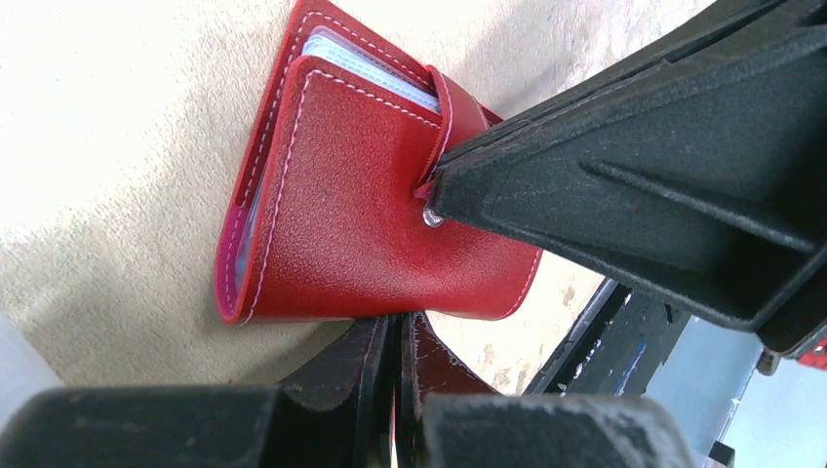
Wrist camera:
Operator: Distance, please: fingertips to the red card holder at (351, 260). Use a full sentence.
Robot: The gap between the jaw tips and the red card holder at (351, 260) is about 4.5 cm.
